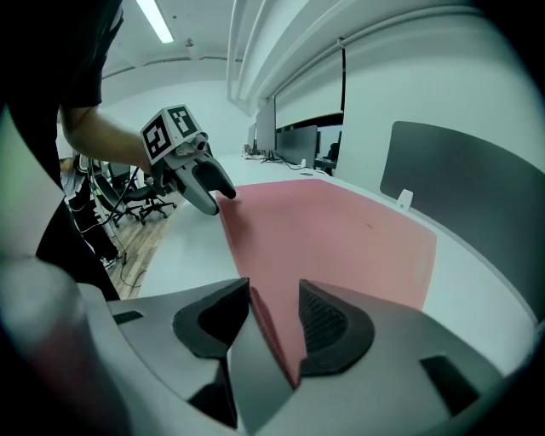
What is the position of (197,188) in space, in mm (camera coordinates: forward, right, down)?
(191, -124, -46)

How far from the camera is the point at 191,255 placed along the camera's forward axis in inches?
5.70

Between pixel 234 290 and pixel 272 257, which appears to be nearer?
pixel 234 290

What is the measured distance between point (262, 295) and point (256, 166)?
2.639 feet

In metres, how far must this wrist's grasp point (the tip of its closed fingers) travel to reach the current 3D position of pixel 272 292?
0.017

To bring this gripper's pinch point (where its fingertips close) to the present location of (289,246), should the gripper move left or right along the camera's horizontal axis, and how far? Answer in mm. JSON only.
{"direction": "right", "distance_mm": 28}

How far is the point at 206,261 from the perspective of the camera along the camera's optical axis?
0.138 metres

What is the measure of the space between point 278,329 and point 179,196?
10.244 ft

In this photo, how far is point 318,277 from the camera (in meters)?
0.121

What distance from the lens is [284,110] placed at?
1.433 meters

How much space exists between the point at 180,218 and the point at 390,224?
424 millimetres

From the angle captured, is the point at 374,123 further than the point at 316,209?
Yes

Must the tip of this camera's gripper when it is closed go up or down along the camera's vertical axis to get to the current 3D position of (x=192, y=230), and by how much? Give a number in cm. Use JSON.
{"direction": "up", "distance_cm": 3.1}

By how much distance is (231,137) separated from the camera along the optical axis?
261.5 cm

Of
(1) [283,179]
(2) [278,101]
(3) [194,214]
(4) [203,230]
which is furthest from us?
(2) [278,101]

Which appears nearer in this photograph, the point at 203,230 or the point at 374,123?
the point at 203,230

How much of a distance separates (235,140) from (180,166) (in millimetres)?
3113

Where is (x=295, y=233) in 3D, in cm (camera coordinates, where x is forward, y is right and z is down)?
(18.5, 3.1, 2.5)

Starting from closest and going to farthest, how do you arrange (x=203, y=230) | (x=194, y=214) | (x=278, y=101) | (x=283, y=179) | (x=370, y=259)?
1. (x=370, y=259)
2. (x=203, y=230)
3. (x=194, y=214)
4. (x=283, y=179)
5. (x=278, y=101)

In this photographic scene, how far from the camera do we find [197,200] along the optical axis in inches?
7.67

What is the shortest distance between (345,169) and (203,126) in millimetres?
3062

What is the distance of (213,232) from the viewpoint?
188 mm

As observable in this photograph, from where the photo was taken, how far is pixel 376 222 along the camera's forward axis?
0.715 ft

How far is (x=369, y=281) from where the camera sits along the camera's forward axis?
11.1 cm

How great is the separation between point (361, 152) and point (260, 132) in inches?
35.17

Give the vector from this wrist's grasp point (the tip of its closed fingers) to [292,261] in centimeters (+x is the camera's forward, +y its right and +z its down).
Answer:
(3.4, 2.8, -0.3)

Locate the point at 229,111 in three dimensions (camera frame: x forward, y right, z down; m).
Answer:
(2.340, -1.001, -2.395)
